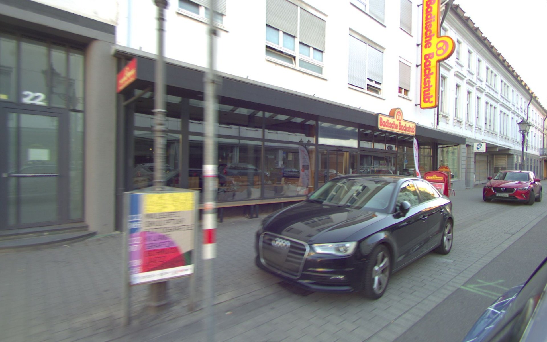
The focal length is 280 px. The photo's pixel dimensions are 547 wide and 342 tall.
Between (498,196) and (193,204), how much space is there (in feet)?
45.0

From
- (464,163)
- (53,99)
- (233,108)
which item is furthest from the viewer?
(464,163)

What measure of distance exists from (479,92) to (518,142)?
52.2 ft

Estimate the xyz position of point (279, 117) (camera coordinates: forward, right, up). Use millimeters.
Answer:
(10462, 361, 1795)

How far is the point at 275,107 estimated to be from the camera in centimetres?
697

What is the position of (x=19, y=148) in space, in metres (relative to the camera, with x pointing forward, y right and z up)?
(5.38, -4.76, 0.36)

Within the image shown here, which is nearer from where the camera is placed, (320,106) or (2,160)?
(2,160)

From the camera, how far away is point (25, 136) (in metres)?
5.45

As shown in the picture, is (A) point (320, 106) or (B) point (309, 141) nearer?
(A) point (320, 106)

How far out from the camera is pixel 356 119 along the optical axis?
29.0 feet

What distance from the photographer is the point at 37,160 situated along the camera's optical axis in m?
5.57

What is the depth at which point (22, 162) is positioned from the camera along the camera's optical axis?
542cm

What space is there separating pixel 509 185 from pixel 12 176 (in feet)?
56.6

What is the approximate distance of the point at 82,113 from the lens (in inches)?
237

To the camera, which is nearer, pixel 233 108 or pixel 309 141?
pixel 233 108

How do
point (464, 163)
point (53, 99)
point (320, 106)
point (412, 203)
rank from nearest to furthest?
point (412, 203) < point (53, 99) < point (320, 106) < point (464, 163)

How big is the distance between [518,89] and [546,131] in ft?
76.2

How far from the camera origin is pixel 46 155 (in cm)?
566

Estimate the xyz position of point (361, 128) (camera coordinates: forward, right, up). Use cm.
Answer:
(1187, 385, 160)

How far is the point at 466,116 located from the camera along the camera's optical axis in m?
20.5

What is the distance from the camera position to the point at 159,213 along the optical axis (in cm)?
667

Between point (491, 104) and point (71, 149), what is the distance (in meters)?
30.9

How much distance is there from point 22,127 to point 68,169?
1.06 meters
